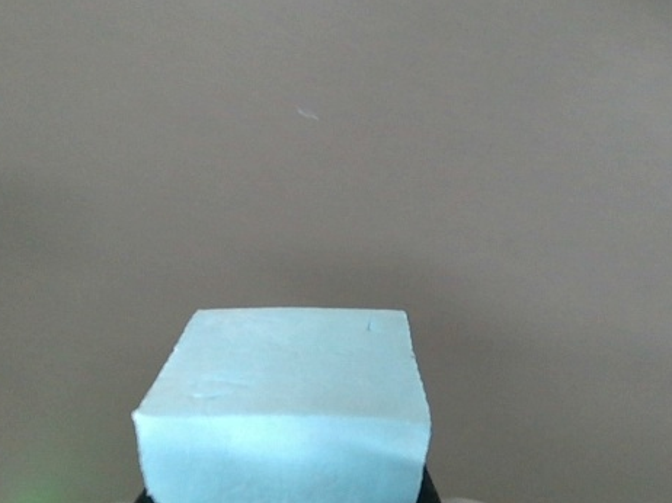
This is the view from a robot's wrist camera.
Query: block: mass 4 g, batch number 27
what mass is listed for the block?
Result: 4 g
Query: In this picture, how far from the camera is the block @ (282, 435)? Use a full sentence.
Result: The block @ (282, 435) is at a depth of 4.4 inches.
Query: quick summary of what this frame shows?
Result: A pale blue block at the bottom of the view, in front of a plain grey-brown surface, with bits of something dark at its lower edges.
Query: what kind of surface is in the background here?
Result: It's a plain, smooth grey-brown surface.
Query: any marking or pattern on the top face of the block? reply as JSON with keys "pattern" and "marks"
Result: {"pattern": "plain", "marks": "a few faint small marks"}
